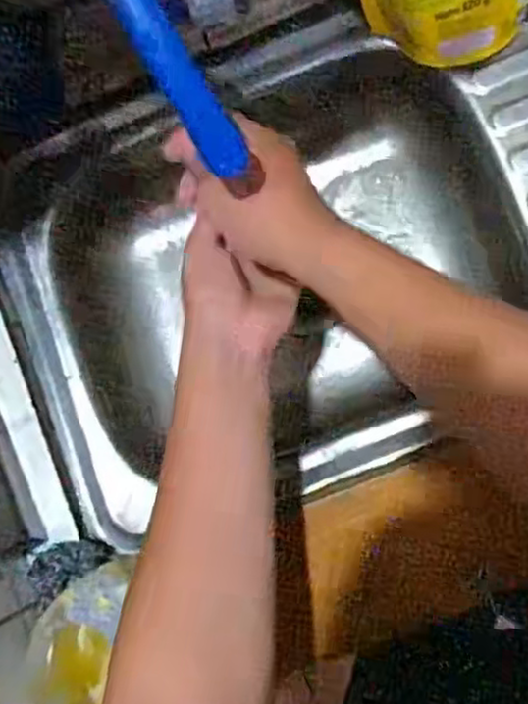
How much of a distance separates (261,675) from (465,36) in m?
0.49

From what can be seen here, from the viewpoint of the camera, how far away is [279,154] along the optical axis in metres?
0.45

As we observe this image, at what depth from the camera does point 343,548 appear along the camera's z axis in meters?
0.55

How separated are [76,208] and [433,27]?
36.7 cm

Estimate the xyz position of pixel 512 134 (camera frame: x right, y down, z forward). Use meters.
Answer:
(0.215, -0.188, 0.582)

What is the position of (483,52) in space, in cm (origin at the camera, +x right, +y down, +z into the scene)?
(18.6, -25.5, 57.1)

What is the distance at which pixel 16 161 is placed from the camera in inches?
24.93

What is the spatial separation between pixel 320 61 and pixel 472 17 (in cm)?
15.8

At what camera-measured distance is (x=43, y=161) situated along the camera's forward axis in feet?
2.13

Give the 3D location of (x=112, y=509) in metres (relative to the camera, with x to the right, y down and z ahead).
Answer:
(-0.126, 0.131, 0.609)

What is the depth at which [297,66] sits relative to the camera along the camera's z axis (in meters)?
0.64

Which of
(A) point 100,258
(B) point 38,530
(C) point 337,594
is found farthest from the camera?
(A) point 100,258

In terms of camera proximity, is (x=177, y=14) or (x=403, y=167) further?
(x=403, y=167)

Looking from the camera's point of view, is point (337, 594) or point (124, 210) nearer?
point (337, 594)

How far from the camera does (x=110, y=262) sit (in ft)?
2.38

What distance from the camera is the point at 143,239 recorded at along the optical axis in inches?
29.17

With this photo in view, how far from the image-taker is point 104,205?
705mm

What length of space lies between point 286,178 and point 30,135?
303 millimetres

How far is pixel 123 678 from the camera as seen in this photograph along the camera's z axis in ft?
1.24

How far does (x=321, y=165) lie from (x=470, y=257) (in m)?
0.19

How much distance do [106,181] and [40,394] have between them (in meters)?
0.22

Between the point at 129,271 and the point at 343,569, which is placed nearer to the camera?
the point at 343,569

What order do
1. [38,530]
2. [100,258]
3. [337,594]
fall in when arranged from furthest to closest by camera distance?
[100,258] → [38,530] → [337,594]
